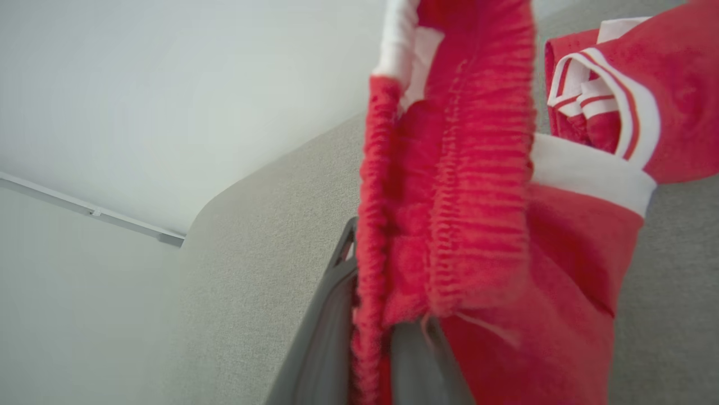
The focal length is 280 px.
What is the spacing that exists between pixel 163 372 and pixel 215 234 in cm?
22.3

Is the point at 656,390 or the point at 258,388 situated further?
the point at 258,388

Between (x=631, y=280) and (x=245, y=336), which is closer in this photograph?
(x=631, y=280)

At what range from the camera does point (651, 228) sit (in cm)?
14.2

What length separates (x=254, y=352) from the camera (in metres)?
0.299

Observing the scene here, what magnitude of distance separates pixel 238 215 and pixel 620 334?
1.519 ft

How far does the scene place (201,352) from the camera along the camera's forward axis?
14.40 inches

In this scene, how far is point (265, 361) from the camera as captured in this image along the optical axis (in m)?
0.283

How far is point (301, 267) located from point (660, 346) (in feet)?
0.893

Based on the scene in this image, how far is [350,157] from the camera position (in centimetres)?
33.0

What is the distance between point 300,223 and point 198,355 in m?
0.238

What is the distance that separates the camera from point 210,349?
35.5 cm

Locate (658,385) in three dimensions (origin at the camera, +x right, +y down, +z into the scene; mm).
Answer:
(140, 87, 119)

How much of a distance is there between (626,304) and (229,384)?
1.198 feet

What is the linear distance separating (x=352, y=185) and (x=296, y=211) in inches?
3.55

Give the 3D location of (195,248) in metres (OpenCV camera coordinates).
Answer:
(-0.306, 0.093, 0.521)

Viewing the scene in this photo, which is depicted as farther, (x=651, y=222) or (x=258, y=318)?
(x=258, y=318)

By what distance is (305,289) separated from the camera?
0.931ft

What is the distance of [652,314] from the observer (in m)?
0.130

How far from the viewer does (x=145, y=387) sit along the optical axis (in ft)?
1.455

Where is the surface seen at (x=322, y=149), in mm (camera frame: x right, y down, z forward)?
(-48, -67, 376)
